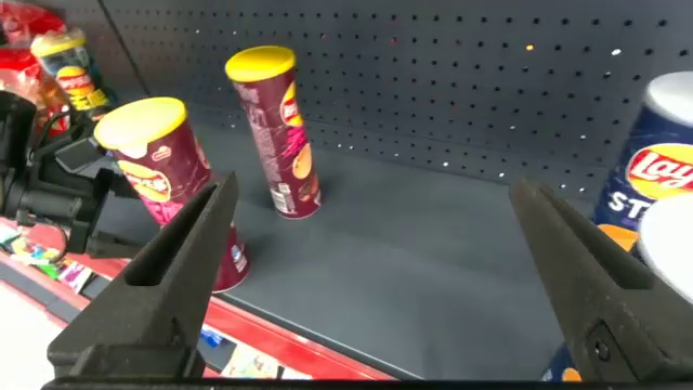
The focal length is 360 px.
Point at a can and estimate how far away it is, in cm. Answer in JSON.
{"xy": [261, 66], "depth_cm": 33.9}
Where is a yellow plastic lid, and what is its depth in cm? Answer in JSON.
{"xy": [49, 43], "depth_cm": 48.7}
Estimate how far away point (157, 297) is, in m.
0.071
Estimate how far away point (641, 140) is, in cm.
24.2
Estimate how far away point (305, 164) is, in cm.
42.0
